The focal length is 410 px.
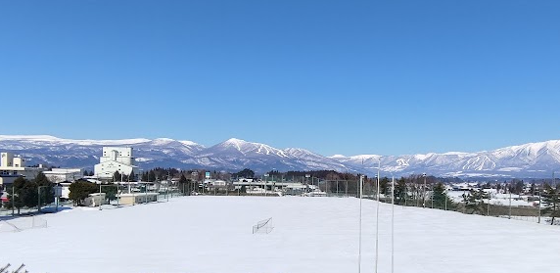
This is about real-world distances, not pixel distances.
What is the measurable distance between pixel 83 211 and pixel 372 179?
45.6m

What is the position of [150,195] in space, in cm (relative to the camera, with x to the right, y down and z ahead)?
(-1993, 928, 6660)

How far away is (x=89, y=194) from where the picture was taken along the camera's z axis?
191ft

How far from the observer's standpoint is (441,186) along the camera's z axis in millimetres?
55084

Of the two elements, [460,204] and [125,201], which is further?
[125,201]

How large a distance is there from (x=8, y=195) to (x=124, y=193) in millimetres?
23825

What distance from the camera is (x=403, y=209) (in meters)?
47.1

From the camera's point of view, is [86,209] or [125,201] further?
[125,201]

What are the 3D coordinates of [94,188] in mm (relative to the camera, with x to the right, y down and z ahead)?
(-25607, 7382, 60571)

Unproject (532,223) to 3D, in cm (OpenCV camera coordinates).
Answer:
(2361, 815, 3616)

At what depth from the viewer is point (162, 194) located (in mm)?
72782

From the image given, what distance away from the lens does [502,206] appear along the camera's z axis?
44.8 metres

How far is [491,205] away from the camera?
152 feet

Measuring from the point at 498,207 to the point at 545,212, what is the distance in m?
4.87

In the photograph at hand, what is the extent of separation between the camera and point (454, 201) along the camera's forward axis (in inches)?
2086

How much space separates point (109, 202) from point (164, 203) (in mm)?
7411

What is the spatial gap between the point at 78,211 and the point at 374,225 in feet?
112

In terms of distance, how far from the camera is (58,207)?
53.9 metres

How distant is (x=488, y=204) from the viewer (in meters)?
44.9

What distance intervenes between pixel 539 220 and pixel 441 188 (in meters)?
15.1
